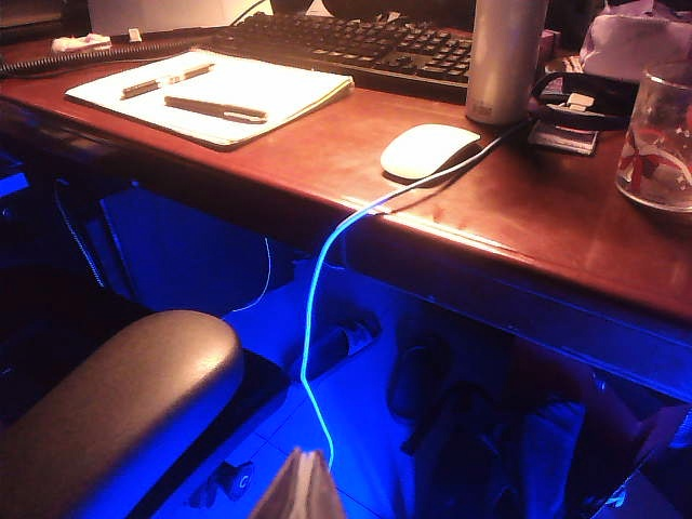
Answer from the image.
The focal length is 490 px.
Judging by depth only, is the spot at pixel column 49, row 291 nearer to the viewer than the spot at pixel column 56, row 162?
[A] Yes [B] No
B
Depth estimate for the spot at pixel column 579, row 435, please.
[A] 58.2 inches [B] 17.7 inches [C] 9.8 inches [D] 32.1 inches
D
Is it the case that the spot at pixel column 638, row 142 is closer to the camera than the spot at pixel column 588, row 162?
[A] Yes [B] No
A
